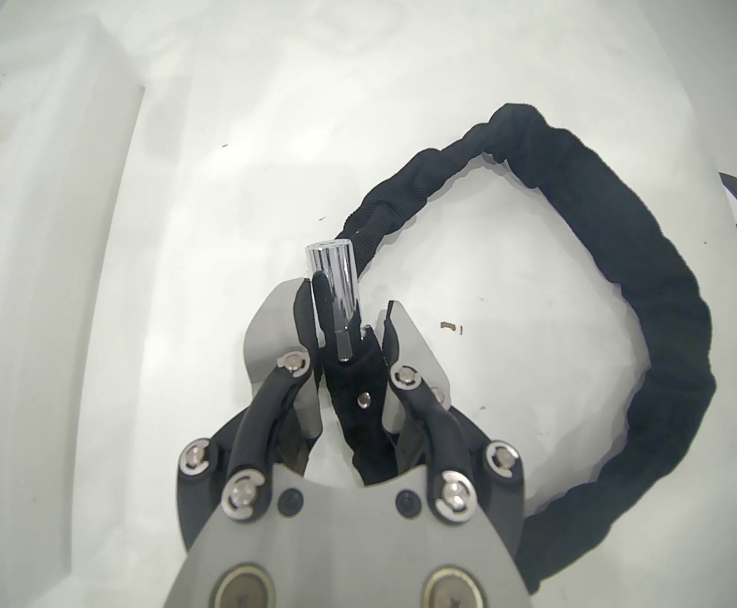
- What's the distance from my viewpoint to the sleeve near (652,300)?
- 128 mm
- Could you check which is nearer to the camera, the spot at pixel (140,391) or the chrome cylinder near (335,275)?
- the chrome cylinder near (335,275)
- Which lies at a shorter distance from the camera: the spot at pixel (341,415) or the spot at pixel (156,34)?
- the spot at pixel (341,415)
